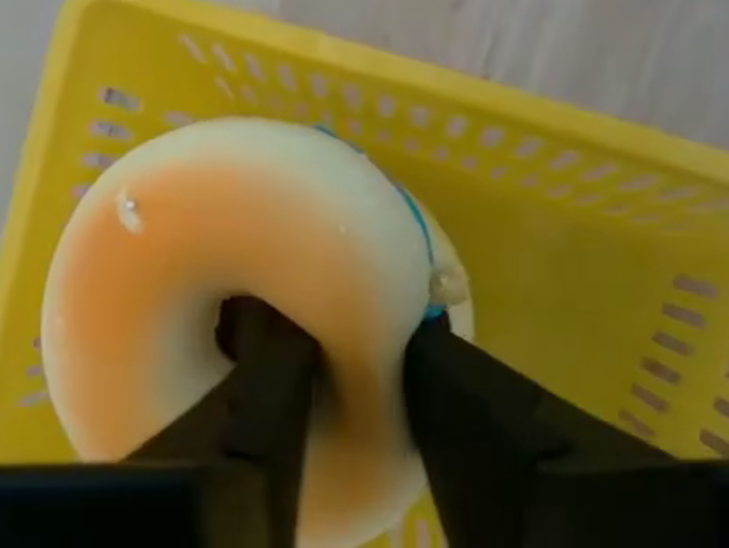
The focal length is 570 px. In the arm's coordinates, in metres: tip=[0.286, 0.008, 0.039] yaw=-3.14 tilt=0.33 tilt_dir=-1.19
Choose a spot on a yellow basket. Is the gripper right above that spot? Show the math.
Yellow basket: at (647, 266)
Going straight down, the gripper lands at: (351, 336)
Offset right in the picture ≈ 0.072 m
Offset up in the picture ≈ 0.010 m
Picture right, in the arm's axes = (cos(yaw), sin(yaw)) = (cos(-3.14), sin(-3.14)) = (-1.000, -0.002)
Picture up, in the arm's axes = (-sin(yaw), cos(yaw)) = (0.002, -1.000)
Move = offset right × picture right + offset up × picture up = 0.072 × (-1.000, -0.002) + 0.010 × (0.002, -1.000) = (-0.072, -0.010) m
Goal = tip + move = (0.286, 0.008) + (-0.072, -0.010) = (0.214, -0.002) m
Length of the move = √((-0.072)² + (-0.010)²) = 0.073 m
Lined up (within 0.02 m)? 0.073 ≥ 0.02, so no
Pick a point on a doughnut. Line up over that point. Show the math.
Doughnut: at (233, 266)
Going straight down, the gripper lands at: (351, 336)
Offset right in the picture ≈ -0.019 m
Offset up in the picture ≈ 0.014 m
Picture right, in the arm's axes = (cos(yaw), sin(yaw)) = (cos(-3.14), sin(-3.14)) = (-1.000, -0.002)
Picture up, in the arm's axes = (-sin(yaw), cos(yaw)) = (0.002, -1.000)
Move = offset right × picture right + offset up × picture up = -0.019 × (-1.000, -0.002) + 0.014 × (0.002, -1.000) = (0.019, -0.014) m
Goal = tip + move = (0.286, 0.008) + (0.019, -0.014) = (0.305, -0.006) m
Length of the move = √(0.019² + (-0.014)²) = 0.024 m
Already lined up (within 0.02 m)? 0.024 ≥ 0.02, so no
